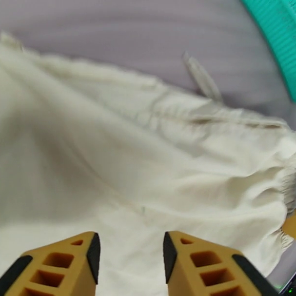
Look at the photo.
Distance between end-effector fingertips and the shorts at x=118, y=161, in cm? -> roughly 9.2cm
